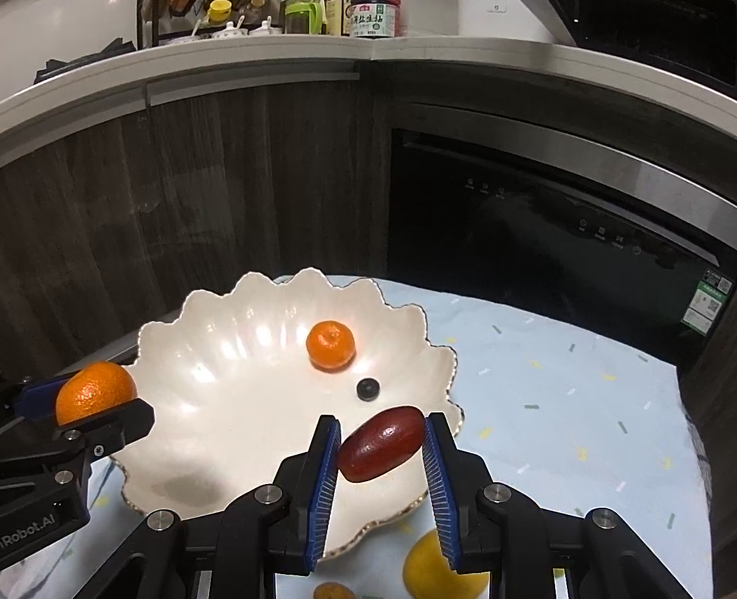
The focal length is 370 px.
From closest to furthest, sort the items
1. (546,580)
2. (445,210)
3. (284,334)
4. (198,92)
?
1. (546,580)
2. (284,334)
3. (198,92)
4. (445,210)

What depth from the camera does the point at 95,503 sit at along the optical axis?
0.678ft

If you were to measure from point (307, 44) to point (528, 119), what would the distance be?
1.088 ft

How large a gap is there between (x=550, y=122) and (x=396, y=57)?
0.26 meters

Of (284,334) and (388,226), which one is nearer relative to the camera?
(284,334)

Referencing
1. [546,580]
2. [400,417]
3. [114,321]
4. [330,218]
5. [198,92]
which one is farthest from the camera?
[330,218]

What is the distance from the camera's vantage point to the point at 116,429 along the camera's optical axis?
0.12 metres

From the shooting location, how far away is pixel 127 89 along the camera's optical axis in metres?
0.32

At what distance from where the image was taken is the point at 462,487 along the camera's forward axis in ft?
0.26

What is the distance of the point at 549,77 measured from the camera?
0.36m

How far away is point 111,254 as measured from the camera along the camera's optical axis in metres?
0.40

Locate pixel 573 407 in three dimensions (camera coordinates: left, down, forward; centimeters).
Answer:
(-19.9, 10.2, 30.5)

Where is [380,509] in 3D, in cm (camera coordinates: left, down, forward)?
(-0.7, 13.1, 20.1)

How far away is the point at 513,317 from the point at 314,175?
39.3 centimetres

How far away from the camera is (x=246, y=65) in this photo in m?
0.41

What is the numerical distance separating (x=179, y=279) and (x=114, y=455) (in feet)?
1.17

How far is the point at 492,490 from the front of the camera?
7.3 cm

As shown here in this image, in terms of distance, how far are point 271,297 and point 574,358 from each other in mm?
336

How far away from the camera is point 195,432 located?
0.28 meters

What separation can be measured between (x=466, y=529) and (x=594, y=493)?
0.836 ft

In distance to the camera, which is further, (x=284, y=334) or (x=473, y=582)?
(x=284, y=334)

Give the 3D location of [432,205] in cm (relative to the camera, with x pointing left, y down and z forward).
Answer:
(-10.8, -16.3, 60.8)

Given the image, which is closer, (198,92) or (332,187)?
(198,92)
